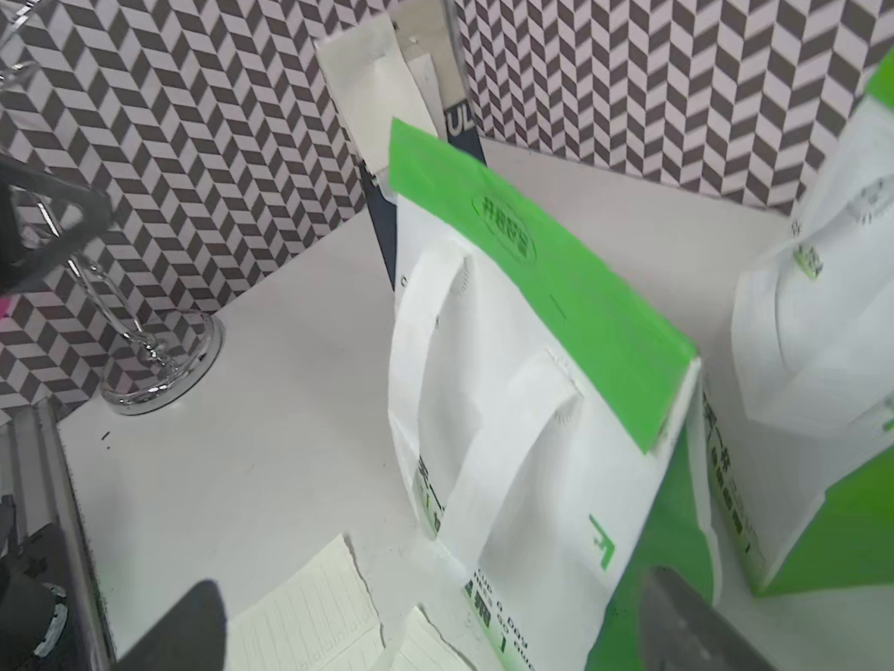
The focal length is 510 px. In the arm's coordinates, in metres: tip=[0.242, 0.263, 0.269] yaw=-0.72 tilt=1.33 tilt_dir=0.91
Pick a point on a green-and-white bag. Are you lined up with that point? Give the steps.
Green-and-white bag: pixel (524, 401)
Spot straight below the gripper: below the image
Error right in the image ≈ 0.028 m
Error up in the image ≈ 0.082 m
Image right, in the arm's axes = (cos(yaw), sin(yaw)) = (cos(-0.72), sin(-0.72)) = (0.752, -0.659)
Image up, in the arm's axes = (-sin(yaw), cos(yaw)) = (0.659, 0.752)
Move = error right × image right + error up × image up = 0.028 × (0.752, -0.659) + 0.082 × (0.659, 0.752) = (0.075, 0.043) m
Goal = tip + move = (0.242, 0.263) + (0.075, 0.043) = (0.317, 0.306) m
Distance to move = √(0.075² + 0.043²) = 0.086 m
Lined up (within 0.02 m)? 0.086 ≥ 0.02, so no
